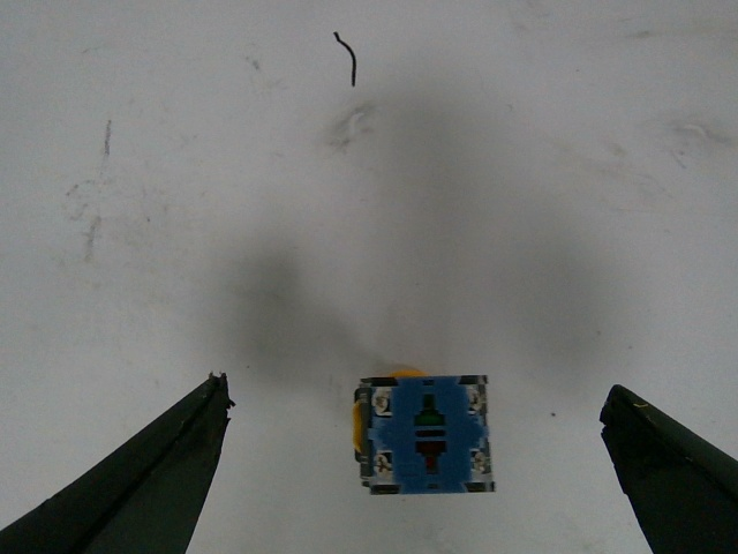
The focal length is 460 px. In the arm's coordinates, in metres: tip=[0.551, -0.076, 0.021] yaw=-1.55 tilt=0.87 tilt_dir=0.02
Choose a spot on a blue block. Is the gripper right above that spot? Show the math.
Blue block: pixel (426, 433)
Spot straight below the gripper: (401, 390)
Gap right in the image ≈ 0.007 m
Gap up in the image ≈ -0.010 m
Image right, in the arm's axes = (cos(yaw), sin(yaw)) = (cos(-1.55), sin(-1.55)) = (0.021, -1.000)
Image up, in the arm's axes = (-sin(yaw), cos(yaw)) = (1.000, 0.021)
Move = gap right * image right + gap up * image up = 0.007 * (0.021, -1.000) + (-0.010) * (1.000, 0.021) = (-0.010, -0.007) m
Goal = tip + move = (0.551, -0.076) + (-0.010, -0.007) = (0.541, -0.083) m
Length of the move = sqrt((-0.010)^2 + (-0.007)^2) = 0.012 m
Lined up (within 0.02 m)? 0.012 < 0.02, so yes
